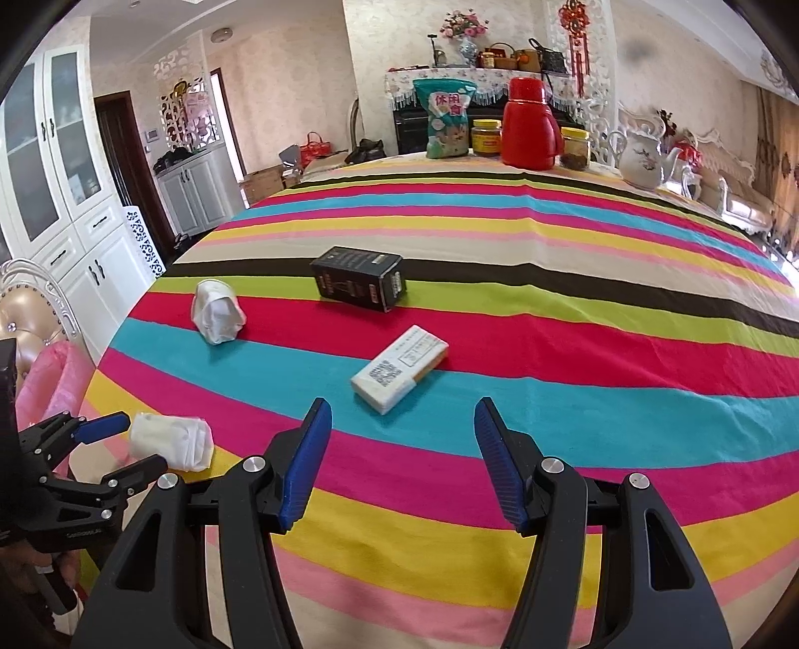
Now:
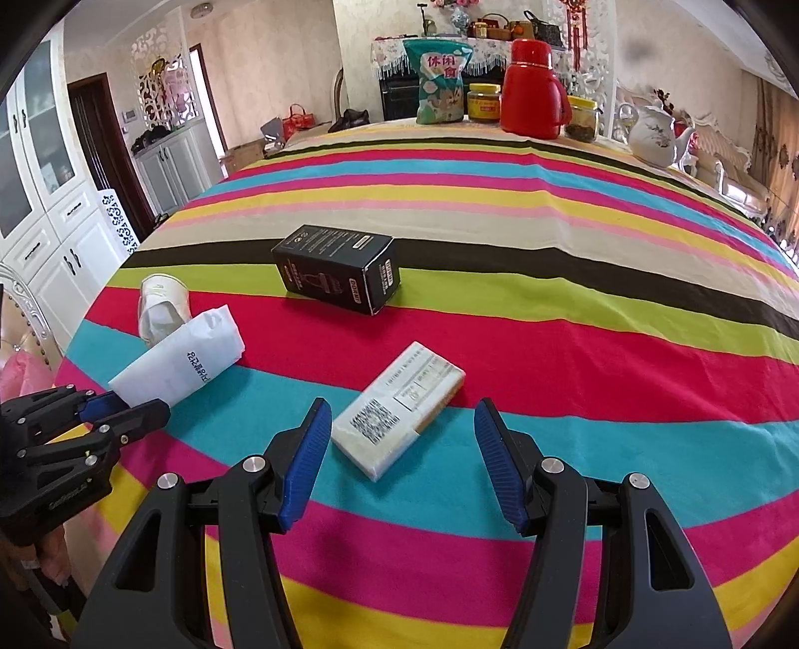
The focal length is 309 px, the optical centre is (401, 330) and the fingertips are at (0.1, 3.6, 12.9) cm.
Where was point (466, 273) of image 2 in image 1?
[457, 283]
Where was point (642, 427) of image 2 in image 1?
[591, 389]
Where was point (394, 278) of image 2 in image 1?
[402, 287]
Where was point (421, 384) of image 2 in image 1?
[417, 351]
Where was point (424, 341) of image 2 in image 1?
[422, 329]
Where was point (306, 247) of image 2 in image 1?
[338, 262]
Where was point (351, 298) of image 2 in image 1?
[370, 299]
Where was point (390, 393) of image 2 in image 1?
[396, 356]
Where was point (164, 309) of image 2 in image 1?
[223, 303]
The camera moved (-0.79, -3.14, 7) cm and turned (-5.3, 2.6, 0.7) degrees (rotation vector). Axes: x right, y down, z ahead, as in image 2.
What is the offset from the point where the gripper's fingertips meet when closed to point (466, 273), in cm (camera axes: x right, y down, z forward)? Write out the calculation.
In image 1: (457, 283)
Lens distortion: small
Corrected for the turn = (457, 283) rotated by (5.3, -2.6, -0.7) degrees = (443, 253)
Shift in x = 443 - 466 = -23 px
Pixels from centre = 443 - 401 = 42 px
Depth = (focal length * move right - pixels from centre * move ahead) / shift = (309 * (-0.79) - 42 * 7) / (-23) = (-244.11 - 294) / (-23) = -538.11 / (-23) = 23.4 cm
Right of the camera = (x - centre x) * depth / focal length = (466 - 401) * 23.4 / 309 = 4.9 cm
Down from the camera = (y - centre y) * depth / focal length = (273 - 330) * 23.4 / 309 = -4.3 cm
Offset = (right, down, depth) - fingertips = (4.9, -4.3, 23.4) - (0.1, 3.6, 12.9) = (4.8, -7.9, 10.5) cm
Between the fingers? no
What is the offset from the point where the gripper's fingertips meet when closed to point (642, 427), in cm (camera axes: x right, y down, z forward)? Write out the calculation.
In image 1: (591, 389)
Lens distortion: too large to triangulate
Depth ~ 12.6 cm
Right of the camera ~ 13.3 cm
Down from the camera ~ 5.4 cm
Offset = (right, down, depth) - fingertips = (13.3, 5.4, 12.6) - (0.1, 3.6, 12.9) = (13.2, 1.8, -0.3) cm
Between the fingers? no
